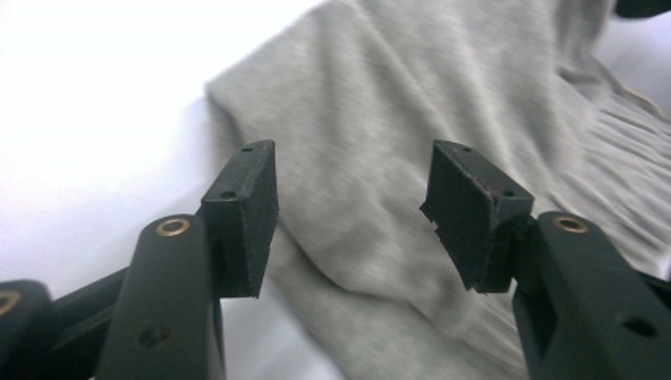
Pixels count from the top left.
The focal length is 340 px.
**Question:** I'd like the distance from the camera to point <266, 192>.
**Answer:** Close to 9.3 cm.

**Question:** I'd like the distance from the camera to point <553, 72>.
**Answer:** Close to 20.9 cm.

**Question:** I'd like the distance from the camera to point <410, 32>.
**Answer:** Close to 18.7 cm.

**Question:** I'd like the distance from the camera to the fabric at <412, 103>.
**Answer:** Close to 16.7 cm.

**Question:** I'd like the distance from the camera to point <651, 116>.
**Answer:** Close to 22.0 cm.

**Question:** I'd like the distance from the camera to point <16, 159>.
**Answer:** Close to 12.2 cm.

